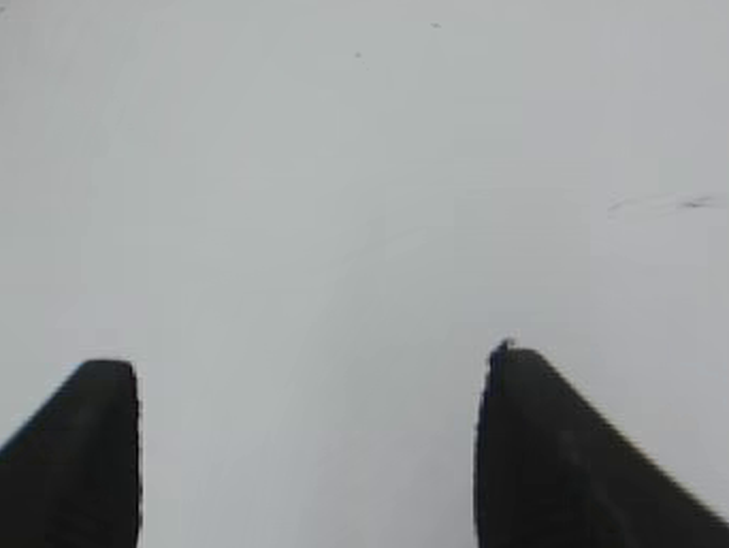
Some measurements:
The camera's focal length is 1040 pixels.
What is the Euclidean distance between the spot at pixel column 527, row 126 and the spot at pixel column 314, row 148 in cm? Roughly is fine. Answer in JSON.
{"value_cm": 8}

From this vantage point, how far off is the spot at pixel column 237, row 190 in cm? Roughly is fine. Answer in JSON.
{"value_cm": 40}

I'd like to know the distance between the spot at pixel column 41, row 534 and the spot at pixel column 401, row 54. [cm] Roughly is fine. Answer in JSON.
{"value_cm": 37}

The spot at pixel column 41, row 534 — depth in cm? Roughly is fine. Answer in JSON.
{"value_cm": 8}

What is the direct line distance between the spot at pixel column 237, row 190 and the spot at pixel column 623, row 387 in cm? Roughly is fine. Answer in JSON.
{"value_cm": 16}

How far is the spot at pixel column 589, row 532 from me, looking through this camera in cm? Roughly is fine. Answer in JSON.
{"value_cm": 9}

